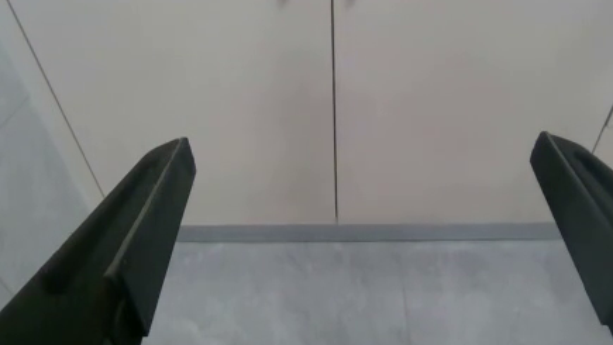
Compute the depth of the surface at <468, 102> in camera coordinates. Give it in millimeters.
Looks like 653 millimeters.
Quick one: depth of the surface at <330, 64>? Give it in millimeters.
Somewhere near 614 millimeters.
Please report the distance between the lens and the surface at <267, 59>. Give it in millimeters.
Roughly 613 millimeters.
